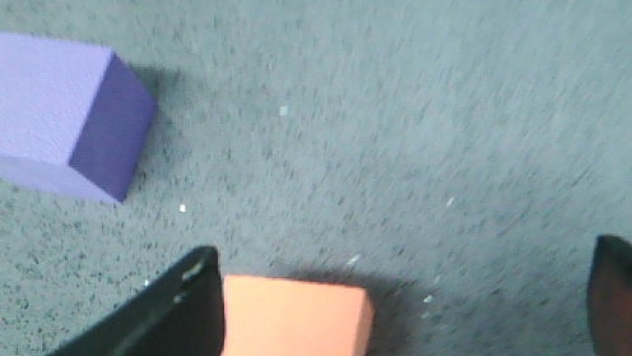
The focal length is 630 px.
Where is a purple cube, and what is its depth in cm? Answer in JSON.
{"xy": [64, 133], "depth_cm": 28.6}
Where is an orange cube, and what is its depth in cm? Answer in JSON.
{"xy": [291, 354], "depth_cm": 24.8}
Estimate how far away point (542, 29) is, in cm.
38.3
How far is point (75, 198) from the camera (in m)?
0.336
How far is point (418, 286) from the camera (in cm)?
31.8
